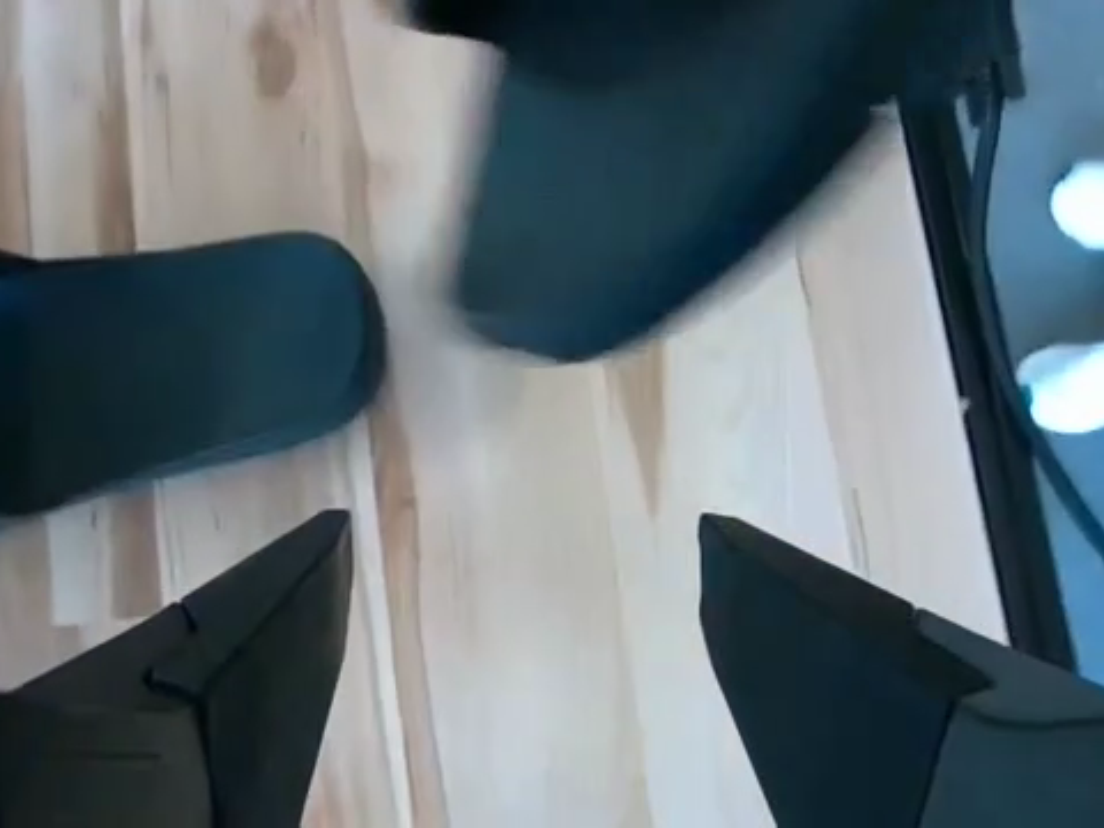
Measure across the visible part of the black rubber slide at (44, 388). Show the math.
Physical size ≈ 9.1 cm
Endpoints: (7, 255), (76, 500)
Apparent size = √((76 - 7)² + (500 - 255)²) = 255 px
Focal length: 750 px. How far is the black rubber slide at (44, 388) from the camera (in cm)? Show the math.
Depth = focal length × physical size / apparent size = 750 × 9.1 / 255 = 26.8 cm
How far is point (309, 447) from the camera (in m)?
0.299
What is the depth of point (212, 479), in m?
0.300
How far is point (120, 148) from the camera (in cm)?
31.7
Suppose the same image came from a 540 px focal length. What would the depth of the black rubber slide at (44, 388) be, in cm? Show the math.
Depth = focal length × physical size / apparent size = 540 × 9.1 / 255 = 19.3 cm
